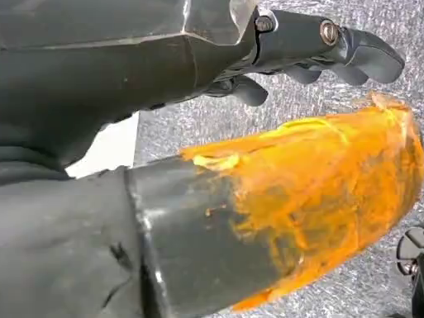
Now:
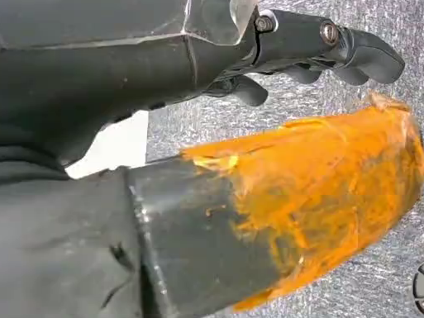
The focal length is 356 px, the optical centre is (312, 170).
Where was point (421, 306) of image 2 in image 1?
[403, 268]
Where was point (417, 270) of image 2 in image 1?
[404, 234]
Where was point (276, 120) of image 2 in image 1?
hidden
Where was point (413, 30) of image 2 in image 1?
out of view
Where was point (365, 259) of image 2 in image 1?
hidden
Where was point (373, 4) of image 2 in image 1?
out of view
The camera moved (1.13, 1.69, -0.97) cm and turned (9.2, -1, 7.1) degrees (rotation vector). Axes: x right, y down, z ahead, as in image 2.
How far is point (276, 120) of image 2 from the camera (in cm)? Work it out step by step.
Match in image 1: hidden, so can't triangulate
Depth ≈ 84.6 cm
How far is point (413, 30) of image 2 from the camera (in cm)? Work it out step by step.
Match in image 1: out of view, so can't triangulate
Depth ≈ 62.4 cm
